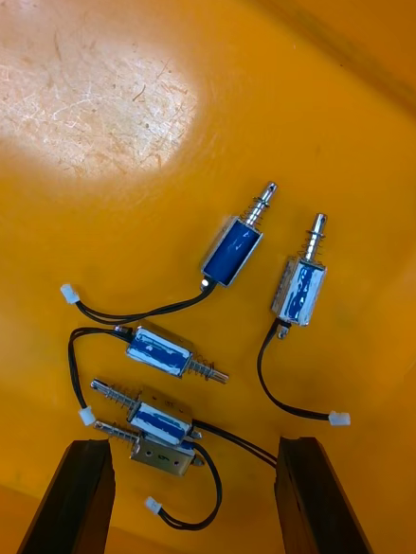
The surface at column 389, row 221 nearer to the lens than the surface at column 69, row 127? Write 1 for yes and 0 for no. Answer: 0
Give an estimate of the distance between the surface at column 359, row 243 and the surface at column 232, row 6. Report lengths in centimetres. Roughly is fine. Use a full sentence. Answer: The direct distance between the surface at column 359, row 243 and the surface at column 232, row 6 works out to 12cm.
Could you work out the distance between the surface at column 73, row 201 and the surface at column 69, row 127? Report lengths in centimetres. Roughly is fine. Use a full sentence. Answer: The actual distance between the surface at column 73, row 201 and the surface at column 69, row 127 is close to 3cm.
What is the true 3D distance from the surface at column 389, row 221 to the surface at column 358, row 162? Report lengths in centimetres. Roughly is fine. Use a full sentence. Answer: The surface at column 389, row 221 and the surface at column 358, row 162 sit about 3cm from each other.
